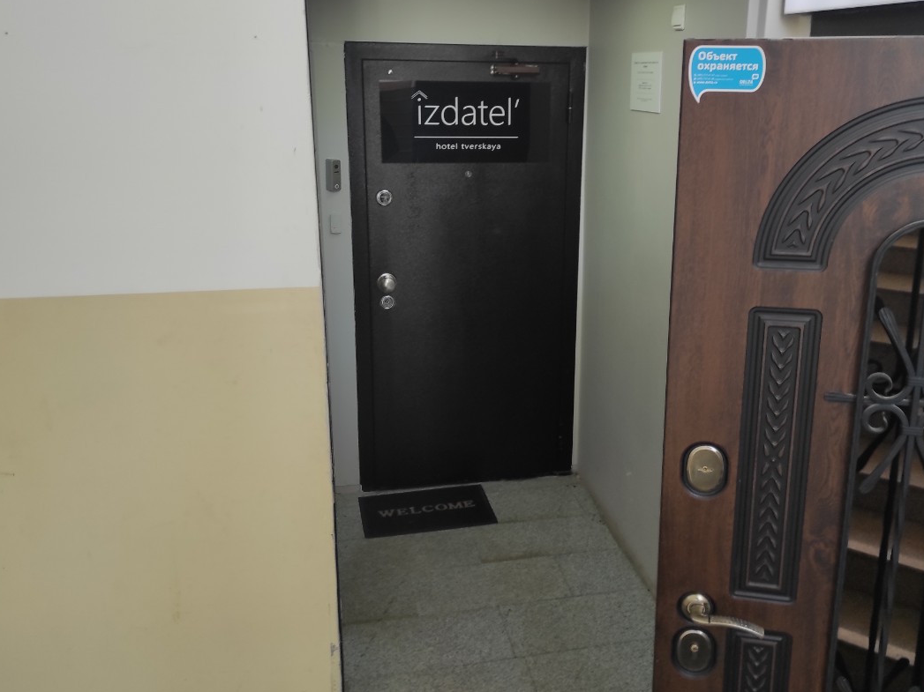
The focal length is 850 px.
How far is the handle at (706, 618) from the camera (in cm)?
156.5
